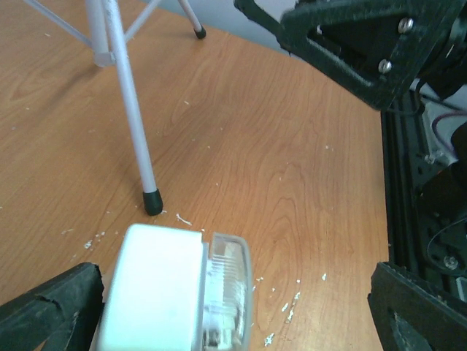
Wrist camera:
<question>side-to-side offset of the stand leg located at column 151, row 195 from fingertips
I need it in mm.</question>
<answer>86 left</answer>
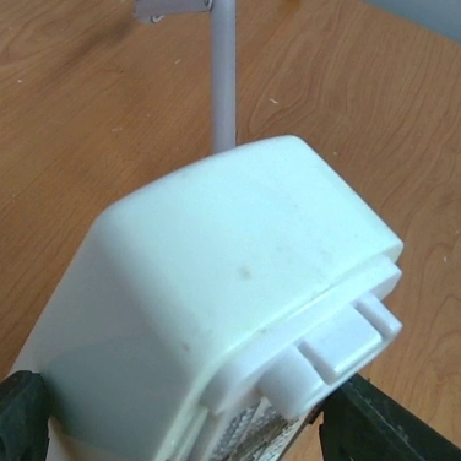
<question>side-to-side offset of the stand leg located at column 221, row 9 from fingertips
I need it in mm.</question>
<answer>18 right</answer>
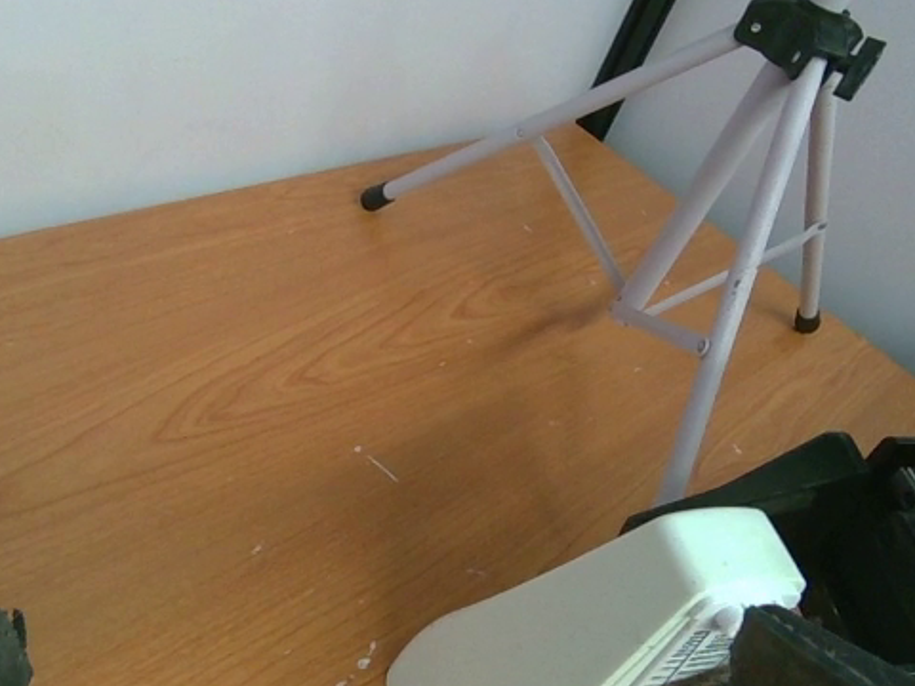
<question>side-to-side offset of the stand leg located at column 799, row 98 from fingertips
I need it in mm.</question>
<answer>214 right</answer>
